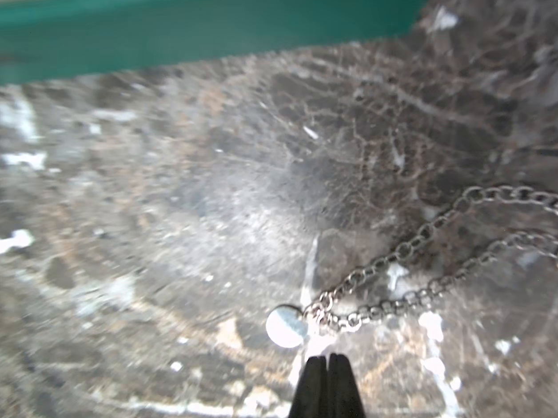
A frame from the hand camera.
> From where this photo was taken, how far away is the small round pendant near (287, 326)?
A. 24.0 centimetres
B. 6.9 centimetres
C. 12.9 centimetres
C
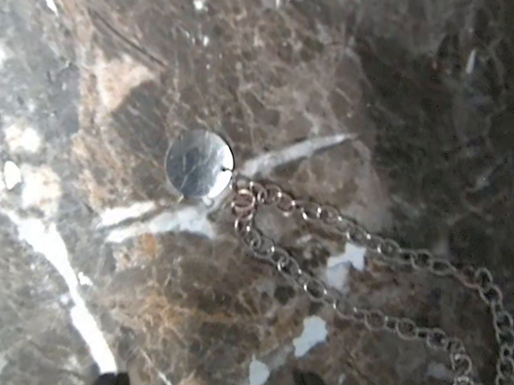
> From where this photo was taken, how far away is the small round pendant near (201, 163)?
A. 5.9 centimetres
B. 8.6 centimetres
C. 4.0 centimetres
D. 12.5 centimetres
D
